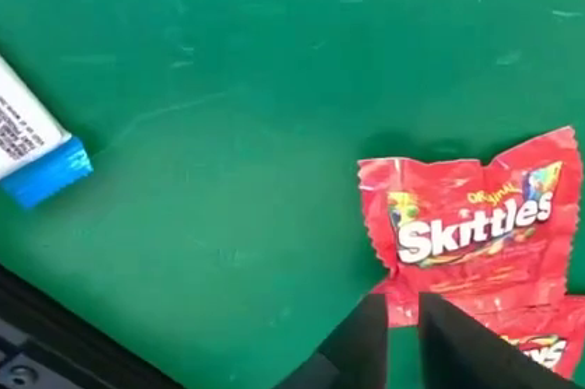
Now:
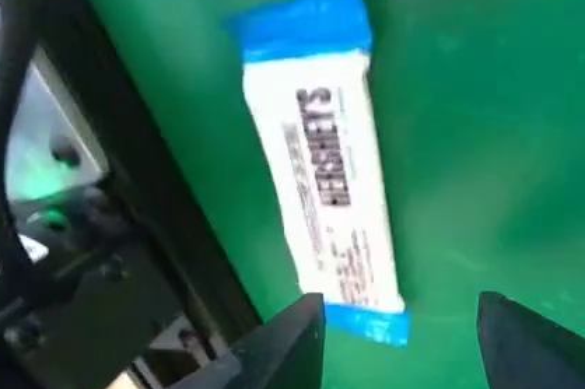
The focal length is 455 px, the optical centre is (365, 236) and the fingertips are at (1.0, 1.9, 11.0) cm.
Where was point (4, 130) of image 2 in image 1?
out of view
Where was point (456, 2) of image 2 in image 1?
out of view
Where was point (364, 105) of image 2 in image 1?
out of view
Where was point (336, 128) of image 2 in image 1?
out of view
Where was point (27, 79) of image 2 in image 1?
out of view
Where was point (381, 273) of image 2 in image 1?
[17, 101]
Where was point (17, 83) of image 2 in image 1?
out of view
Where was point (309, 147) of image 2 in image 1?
out of view
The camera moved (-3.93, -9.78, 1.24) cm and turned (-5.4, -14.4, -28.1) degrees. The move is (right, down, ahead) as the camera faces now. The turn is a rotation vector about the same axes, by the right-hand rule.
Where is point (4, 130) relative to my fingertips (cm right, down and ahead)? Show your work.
Same point in image 1: out of view, so can't triangulate
Estimated depth ≈ 11.5 cm
Right of the camera ≈ -9.3 cm
Down from the camera ≈ -2.7 cm
From the fingertips = (right, down, depth) − fingertips = (-9.3, -2.7, 11.5) − (1.0, 1.9, 11.0) = (-10.3, -4.6, 0.5) cm
If I closed now, would that point be between the fingertips? no
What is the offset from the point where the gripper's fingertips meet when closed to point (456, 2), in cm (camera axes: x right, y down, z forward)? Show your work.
Same point in image 1: out of view, so can't triangulate
Estimated depth ≈ 9.3 cm
Right of the camera = (x − centre x) × depth ÷ focal length = (456 − 365) × 9.3 ÷ 455 = 1.9 cm
Down from the camera = (y − centre y) × depth ÷ focal length = (2 − 236) × 9.3 ÷ 455 = -4.8 cm
From the fingertips = (right, down, depth) − fingertips = (1.9, -4.8, 9.3) − (1.0, 1.9, 11.0) = (0.9, -6.7, -1.7) cm
If I closed now, would that point be between the fingertips? no
